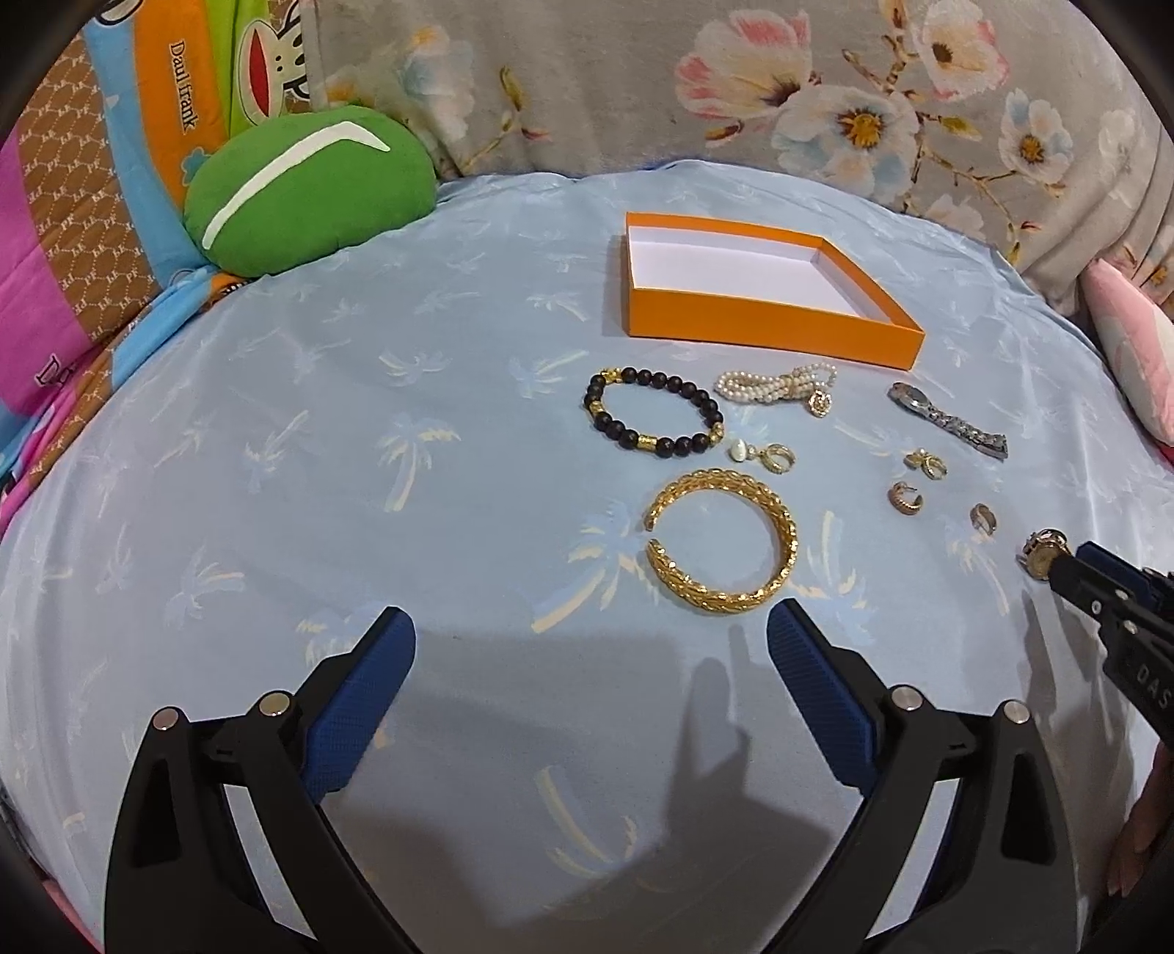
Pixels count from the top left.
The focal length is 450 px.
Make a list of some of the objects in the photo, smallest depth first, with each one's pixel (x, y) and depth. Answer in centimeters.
- gold bangle: [668, 572]; 14.6 cm
- black bead bracelet: [616, 431]; 19.6 cm
- pearl bracelet: [811, 383]; 21.5 cm
- orange box: [693, 278]; 33.1 cm
- green pillow: [286, 192]; 37.3 cm

